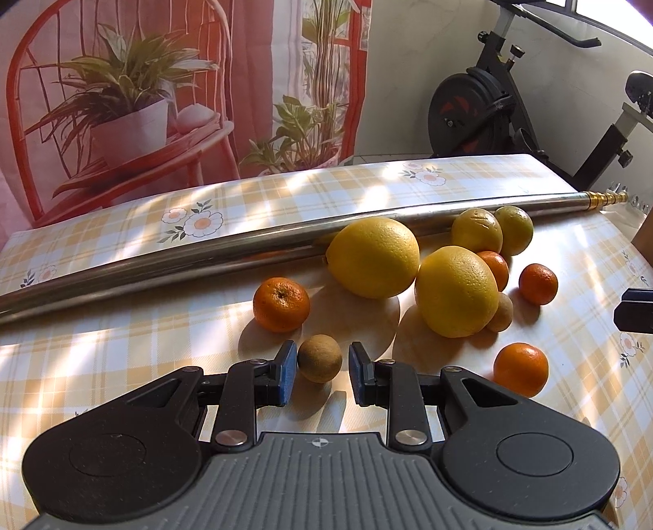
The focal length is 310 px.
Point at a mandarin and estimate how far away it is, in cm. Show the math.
Location: (281, 304)
Edge pixels: (252, 305), (310, 305)
Size in the image = 310 - 252 = 58 px
Actual size: about 3.5 cm
Depth = focal length * actual size / size in the image = 310 * 3.5 / 58 = 18.7 cm
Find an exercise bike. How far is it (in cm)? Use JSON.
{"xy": [489, 106], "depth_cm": 84.2}
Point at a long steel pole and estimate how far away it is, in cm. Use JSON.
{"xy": [244, 248], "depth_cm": 21.0}
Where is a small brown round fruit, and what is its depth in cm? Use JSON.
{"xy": [319, 359], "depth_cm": 14.5}
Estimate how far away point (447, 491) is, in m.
0.043
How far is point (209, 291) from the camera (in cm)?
21.1
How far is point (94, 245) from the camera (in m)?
0.243
